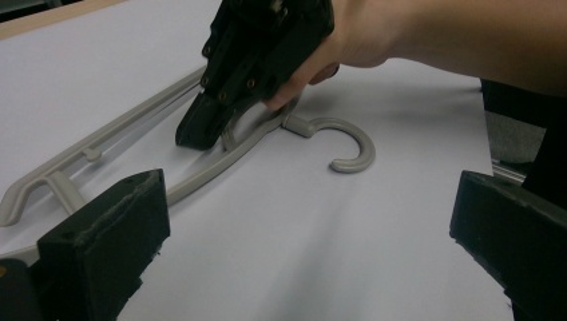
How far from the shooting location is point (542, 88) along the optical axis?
0.906 ft

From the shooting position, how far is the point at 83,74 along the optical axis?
0.935 feet

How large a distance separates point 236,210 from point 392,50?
0.584 feet

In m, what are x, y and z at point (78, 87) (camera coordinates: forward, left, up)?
(0.270, 0.192, 0.069)

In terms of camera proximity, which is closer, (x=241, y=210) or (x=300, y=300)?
(x=300, y=300)

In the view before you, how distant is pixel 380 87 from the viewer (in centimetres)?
33.6

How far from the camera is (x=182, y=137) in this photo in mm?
206

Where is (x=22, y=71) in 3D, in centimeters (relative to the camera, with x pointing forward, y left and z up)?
(27.7, 25.1, 8.6)

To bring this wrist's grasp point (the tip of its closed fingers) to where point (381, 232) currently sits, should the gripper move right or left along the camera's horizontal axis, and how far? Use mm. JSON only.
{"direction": "right", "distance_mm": 58}

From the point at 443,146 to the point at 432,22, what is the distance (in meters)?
0.112

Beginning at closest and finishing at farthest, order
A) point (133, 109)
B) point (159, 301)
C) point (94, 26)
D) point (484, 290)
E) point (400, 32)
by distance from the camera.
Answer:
point (159, 301) → point (484, 290) → point (400, 32) → point (133, 109) → point (94, 26)

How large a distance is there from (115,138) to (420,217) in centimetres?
24.3

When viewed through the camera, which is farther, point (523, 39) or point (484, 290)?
point (523, 39)

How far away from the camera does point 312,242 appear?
0.617ft

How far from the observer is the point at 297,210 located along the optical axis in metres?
0.204

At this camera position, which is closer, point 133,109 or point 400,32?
point 400,32

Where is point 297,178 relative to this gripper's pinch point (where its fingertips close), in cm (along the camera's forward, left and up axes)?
(11.1, -0.1, -0.6)

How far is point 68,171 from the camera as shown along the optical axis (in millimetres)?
203

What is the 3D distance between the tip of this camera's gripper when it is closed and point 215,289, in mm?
92

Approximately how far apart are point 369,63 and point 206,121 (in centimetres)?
14.1

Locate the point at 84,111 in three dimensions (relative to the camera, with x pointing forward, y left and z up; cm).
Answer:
(24.8, 17.1, 4.2)

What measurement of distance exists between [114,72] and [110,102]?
0.053 m

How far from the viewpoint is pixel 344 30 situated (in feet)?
0.666

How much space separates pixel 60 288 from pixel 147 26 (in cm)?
40.0

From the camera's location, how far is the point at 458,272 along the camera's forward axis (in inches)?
7.30

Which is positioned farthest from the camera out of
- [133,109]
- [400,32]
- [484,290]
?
[133,109]

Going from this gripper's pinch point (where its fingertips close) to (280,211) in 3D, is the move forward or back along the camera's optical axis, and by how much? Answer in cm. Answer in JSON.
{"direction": "forward", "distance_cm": 8.8}
